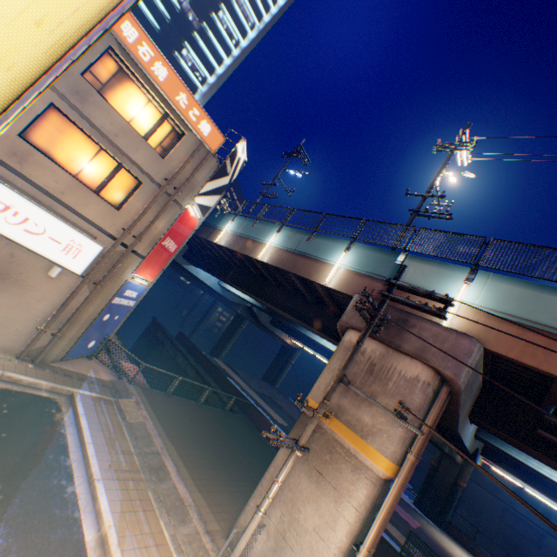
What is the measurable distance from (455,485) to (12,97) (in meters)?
40.6

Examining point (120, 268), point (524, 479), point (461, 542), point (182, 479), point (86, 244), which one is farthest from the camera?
point (461, 542)

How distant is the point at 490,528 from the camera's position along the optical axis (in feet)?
109

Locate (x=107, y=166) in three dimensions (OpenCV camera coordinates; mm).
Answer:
(-7067, -4621, 11508)

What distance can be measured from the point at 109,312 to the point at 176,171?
7.37 meters

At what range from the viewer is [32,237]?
32.8ft

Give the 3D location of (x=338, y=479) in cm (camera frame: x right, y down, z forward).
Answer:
(172, 573, 792)

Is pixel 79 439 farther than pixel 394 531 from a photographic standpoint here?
No

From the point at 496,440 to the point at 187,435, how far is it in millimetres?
14876

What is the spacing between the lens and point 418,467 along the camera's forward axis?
1693 inches

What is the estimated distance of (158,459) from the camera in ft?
33.0

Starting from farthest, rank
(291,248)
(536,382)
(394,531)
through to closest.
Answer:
(394,531)
(291,248)
(536,382)

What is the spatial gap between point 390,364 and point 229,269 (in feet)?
55.0

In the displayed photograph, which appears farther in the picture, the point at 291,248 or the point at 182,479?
the point at 291,248

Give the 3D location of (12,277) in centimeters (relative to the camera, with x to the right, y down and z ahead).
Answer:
(-966, -5, 1012)

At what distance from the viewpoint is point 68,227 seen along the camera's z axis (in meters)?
10.6

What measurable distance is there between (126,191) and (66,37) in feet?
37.1

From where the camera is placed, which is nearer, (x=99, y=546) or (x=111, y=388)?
(x=99, y=546)

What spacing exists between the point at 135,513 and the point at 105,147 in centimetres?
1230

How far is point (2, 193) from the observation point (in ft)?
30.1

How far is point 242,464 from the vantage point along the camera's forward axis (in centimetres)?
1377

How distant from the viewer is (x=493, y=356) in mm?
9148

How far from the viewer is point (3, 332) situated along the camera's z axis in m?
10.4
